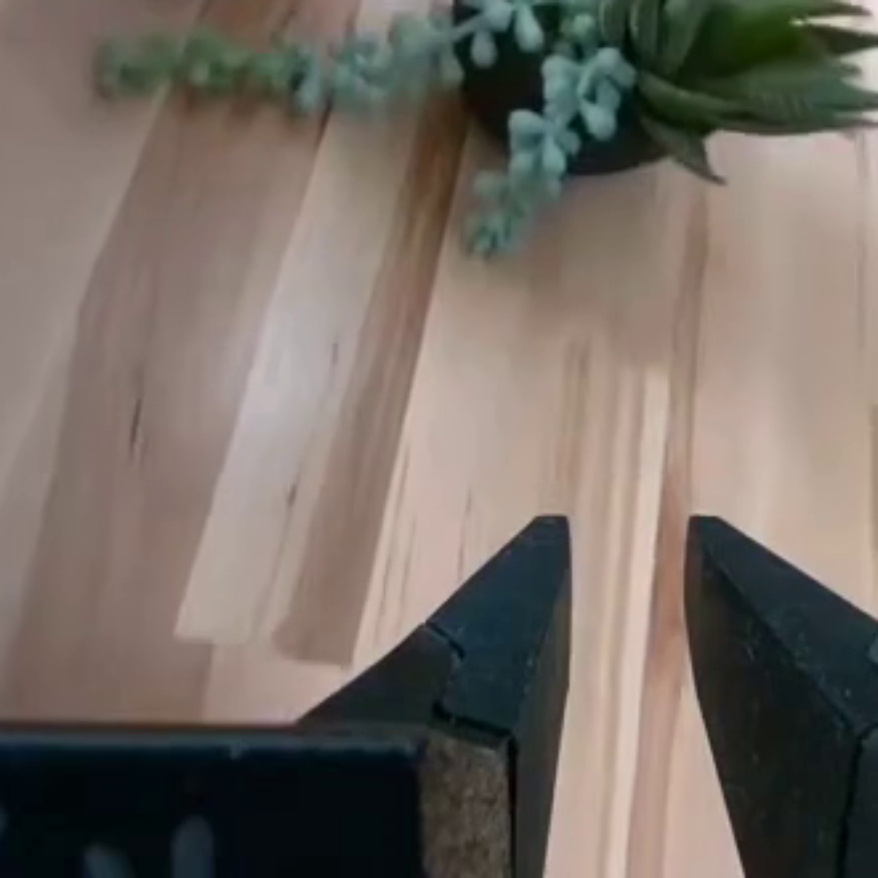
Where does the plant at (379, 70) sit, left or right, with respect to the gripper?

left

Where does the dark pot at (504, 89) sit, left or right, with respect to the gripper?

left

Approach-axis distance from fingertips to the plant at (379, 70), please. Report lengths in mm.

roughly 174 mm

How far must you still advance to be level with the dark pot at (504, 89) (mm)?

roughly 173 mm

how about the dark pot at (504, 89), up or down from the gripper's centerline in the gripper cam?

up

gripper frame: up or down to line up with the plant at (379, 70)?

up

